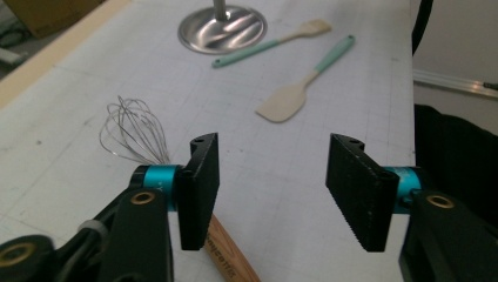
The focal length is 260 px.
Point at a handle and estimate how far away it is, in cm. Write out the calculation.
Position in the image: (231, 256)
Endpoints: (213, 263), (237, 247)
Apparent size = sqrt((237 - 213)^2 + (263 - 247)^2) = 29 px
Physical size ≈ 2.3 cm
Depth = focal length * physical size / apparent size = 260 * 2.3 / 29 = 20.6 cm
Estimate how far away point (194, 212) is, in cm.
8.0
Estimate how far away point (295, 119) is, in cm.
30.7
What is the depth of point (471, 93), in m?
1.157
